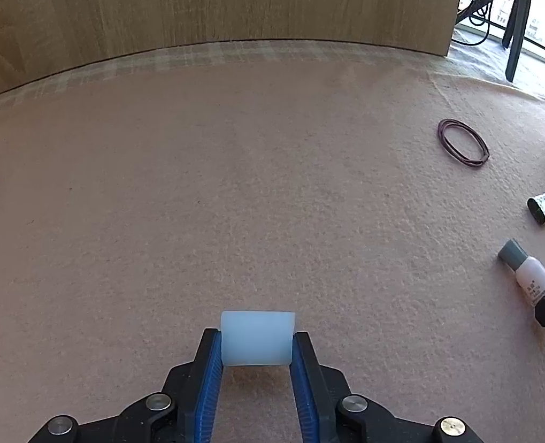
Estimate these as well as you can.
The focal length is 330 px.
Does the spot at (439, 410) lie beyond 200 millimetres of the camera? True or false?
false
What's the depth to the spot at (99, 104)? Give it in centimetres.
22.1 centimetres
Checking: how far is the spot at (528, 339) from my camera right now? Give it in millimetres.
144 millimetres
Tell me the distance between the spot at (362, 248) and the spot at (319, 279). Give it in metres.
0.030 metres
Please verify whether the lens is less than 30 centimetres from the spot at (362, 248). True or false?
true
